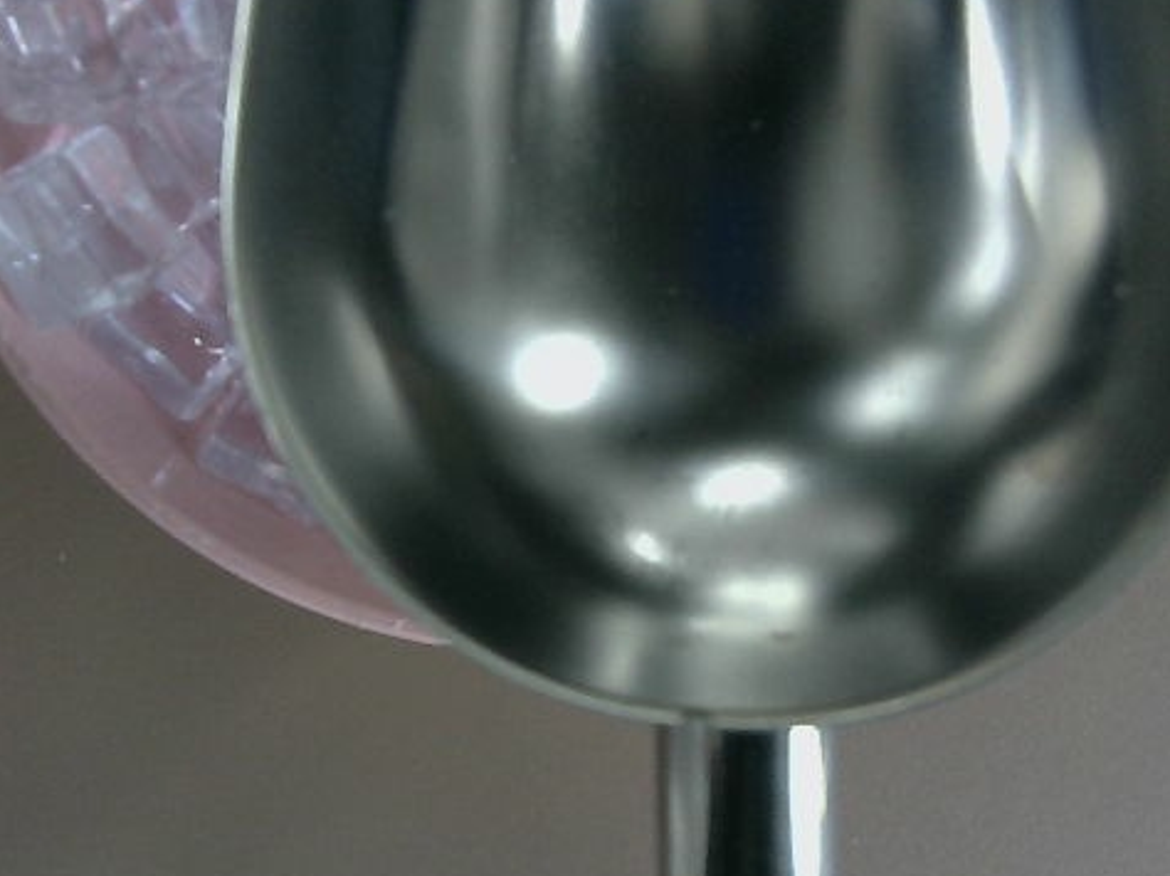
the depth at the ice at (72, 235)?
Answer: 0.191 m, roughly.
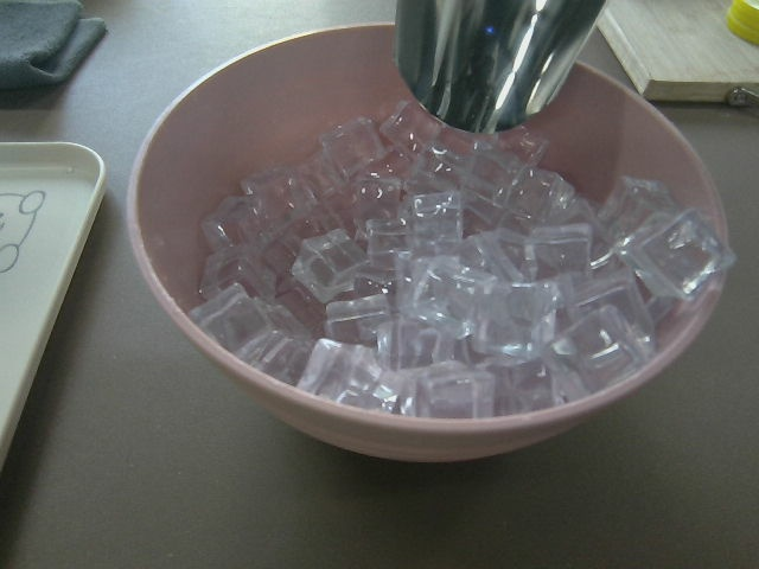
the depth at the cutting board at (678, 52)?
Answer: 0.404 m, roughly.
